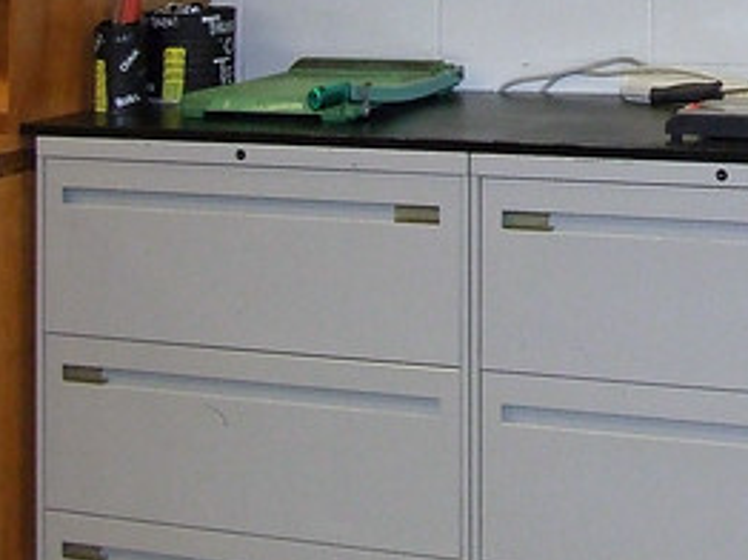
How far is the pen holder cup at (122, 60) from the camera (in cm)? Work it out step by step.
Edge pixels: (116, 20), (116, 114)
Actual size: about 14.4 cm
Apparent size = 114 - 20 = 94 px
Focal length: about 1700 px
Distance from the camera = focal length * actual size / apparent size = 1700 * 14.4 / 94 = 260.4 cm
